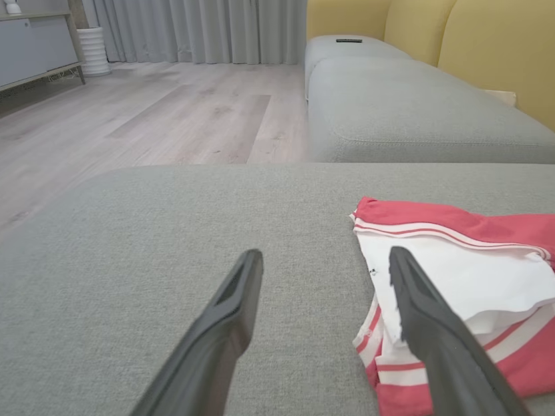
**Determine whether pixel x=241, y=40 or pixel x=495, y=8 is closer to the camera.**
I'd say pixel x=495, y=8.

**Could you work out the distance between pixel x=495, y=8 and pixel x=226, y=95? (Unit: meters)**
About 1.77 m.

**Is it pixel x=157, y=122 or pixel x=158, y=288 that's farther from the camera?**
It would be pixel x=157, y=122.

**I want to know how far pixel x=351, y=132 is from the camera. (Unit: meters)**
The camera is 0.69 m from pixel x=351, y=132.

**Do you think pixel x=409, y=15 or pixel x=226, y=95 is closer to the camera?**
It's pixel x=409, y=15.

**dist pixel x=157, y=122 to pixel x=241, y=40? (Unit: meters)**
~2.10 m

